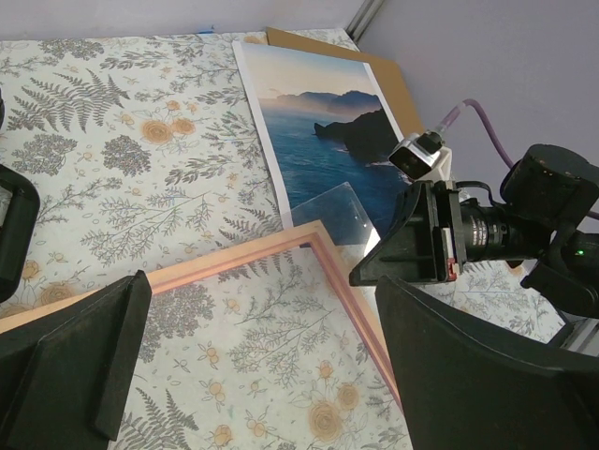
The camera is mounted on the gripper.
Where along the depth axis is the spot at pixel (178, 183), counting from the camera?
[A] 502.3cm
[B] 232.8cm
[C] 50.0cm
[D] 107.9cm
C
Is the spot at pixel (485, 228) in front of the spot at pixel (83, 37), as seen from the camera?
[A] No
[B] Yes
B
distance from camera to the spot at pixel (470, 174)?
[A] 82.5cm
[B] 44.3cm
A
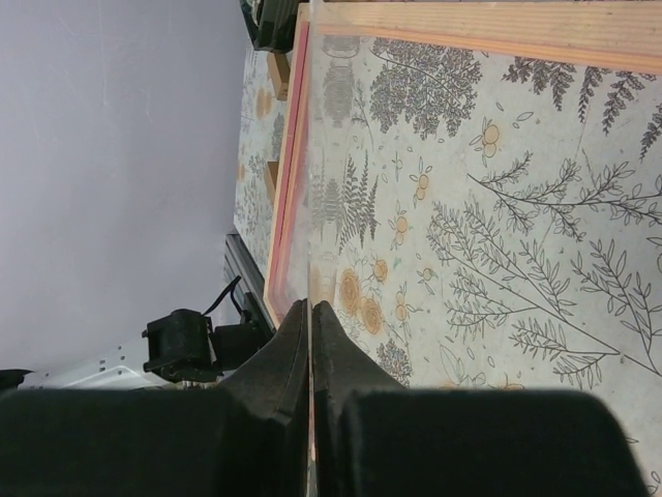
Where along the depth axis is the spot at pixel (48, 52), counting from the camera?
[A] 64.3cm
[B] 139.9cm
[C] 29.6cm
A
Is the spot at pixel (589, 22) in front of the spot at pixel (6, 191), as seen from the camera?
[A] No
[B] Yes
B
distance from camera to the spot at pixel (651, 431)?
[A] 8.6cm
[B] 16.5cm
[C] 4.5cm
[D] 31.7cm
B
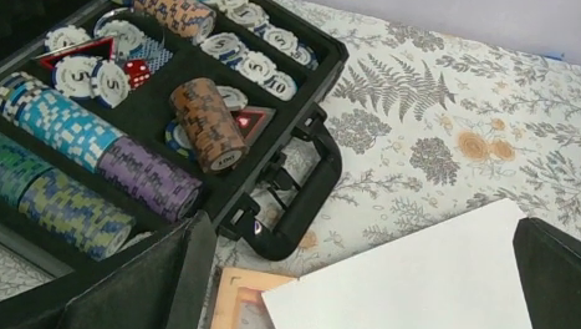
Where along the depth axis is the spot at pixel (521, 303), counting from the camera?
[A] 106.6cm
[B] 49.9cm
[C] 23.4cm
B
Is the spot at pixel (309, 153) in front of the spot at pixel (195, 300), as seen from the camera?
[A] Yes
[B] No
B
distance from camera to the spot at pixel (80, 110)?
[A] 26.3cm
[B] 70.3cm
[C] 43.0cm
C
